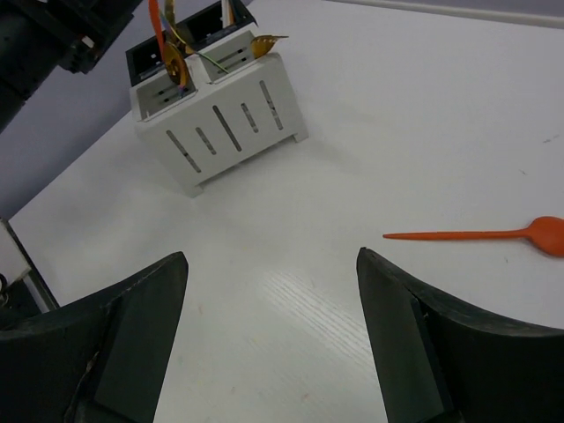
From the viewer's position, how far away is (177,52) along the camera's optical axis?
16.55 inches

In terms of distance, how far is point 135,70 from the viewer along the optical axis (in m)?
0.479

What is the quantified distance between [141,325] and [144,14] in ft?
2.338

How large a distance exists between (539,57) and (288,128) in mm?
335

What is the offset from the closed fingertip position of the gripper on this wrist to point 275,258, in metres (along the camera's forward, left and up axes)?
(0.252, 0.004, -0.032)

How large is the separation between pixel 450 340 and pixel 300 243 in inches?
13.24

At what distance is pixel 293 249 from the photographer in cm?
40.1

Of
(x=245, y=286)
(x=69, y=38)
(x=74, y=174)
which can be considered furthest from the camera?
(x=74, y=174)

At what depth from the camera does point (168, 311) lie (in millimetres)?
125

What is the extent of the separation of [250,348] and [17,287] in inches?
15.16

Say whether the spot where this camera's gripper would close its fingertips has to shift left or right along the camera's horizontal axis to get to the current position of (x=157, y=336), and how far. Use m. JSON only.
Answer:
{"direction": "left", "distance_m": 0.036}

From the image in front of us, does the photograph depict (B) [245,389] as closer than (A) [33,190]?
Yes

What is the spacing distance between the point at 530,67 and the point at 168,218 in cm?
51.6

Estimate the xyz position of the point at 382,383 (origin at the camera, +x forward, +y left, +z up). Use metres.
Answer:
(0.116, -0.033, -0.057)

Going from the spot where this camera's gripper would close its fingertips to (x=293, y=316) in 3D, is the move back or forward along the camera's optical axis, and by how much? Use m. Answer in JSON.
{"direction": "forward", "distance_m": 0.209}

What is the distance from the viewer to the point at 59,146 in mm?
639

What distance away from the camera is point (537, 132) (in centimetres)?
38.6

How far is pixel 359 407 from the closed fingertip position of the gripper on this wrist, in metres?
0.220

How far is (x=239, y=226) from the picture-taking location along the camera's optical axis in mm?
443

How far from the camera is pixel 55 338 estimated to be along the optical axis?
65 mm

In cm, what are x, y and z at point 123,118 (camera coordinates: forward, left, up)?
(66.8, 30.9, 18.4)

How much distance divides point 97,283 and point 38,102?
35.0 centimetres

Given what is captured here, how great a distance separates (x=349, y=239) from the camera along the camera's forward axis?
0.386 meters

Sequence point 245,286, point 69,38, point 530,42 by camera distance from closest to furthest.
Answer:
point 69,38, point 245,286, point 530,42

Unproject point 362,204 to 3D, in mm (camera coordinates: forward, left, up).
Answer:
(405, -92, 12)

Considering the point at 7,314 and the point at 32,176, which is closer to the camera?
the point at 7,314

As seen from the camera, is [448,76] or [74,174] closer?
[448,76]
